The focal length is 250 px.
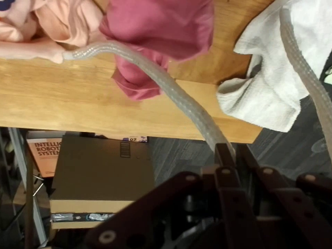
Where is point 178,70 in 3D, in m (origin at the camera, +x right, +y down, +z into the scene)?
(0.021, -0.090, 0.426)

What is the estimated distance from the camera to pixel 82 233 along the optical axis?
1250 millimetres

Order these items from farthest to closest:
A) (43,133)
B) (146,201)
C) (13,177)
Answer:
(13,177) > (43,133) > (146,201)

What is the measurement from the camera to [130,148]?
1.059m

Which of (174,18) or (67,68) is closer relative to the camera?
(174,18)

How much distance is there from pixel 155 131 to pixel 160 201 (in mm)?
427

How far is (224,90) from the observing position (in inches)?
17.11

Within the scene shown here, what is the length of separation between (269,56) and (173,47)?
0.474ft

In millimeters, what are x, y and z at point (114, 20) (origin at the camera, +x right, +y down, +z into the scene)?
(-67, -136, 340)

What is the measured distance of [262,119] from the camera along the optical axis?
1.495 feet

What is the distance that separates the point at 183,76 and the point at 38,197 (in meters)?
2.063

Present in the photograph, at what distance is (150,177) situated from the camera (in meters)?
0.987

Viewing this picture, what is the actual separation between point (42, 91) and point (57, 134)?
617 millimetres

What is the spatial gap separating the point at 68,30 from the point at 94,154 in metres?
0.692

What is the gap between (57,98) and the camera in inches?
17.48

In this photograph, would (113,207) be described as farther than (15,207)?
No

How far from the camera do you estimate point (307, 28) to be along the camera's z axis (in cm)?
36.5

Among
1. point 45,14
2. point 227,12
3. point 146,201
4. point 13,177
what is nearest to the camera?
point 146,201

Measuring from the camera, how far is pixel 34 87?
1.393 ft

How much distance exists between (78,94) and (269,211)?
0.396 m

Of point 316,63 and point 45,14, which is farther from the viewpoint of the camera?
point 316,63

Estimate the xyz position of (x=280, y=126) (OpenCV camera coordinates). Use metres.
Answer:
(0.213, 0.004, 0.458)

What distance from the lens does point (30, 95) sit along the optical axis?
435mm
